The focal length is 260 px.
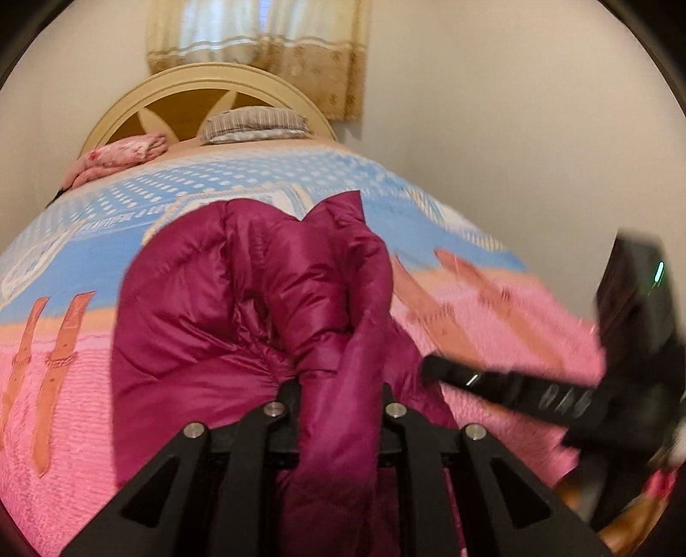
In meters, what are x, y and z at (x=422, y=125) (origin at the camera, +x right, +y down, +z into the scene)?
(0.631, -1.201, 1.545)

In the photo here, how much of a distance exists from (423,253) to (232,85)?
1585 mm

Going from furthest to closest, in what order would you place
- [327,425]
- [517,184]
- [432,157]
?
[432,157] → [517,184] → [327,425]

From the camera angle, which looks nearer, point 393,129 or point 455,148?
point 455,148

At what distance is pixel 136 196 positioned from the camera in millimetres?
525

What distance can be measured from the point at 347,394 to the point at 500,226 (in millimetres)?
1507

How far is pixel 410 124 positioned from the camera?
1.667 m

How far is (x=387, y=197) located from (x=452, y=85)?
4.614ft

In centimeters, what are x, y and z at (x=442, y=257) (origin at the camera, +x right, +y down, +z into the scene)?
(16.8, -5.2, 38.3)

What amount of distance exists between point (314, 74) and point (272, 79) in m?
0.278

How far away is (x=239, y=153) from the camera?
88.1 centimetres

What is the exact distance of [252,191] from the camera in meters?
0.532

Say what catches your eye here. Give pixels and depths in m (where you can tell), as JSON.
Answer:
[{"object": "striped pillow", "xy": [257, 124], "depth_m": 1.138}, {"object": "folded pink blanket", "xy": [120, 156]}, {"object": "curtain", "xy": [257, 43]}, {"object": "magenta puffer jacket", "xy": [257, 321]}, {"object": "cream headboard", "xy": [180, 106], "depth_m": 1.077}]

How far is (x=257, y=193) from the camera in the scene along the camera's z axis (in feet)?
1.725

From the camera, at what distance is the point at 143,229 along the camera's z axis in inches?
15.07

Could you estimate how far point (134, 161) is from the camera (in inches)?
32.10

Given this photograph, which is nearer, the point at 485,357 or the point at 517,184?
the point at 485,357

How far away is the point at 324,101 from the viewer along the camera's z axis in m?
1.390
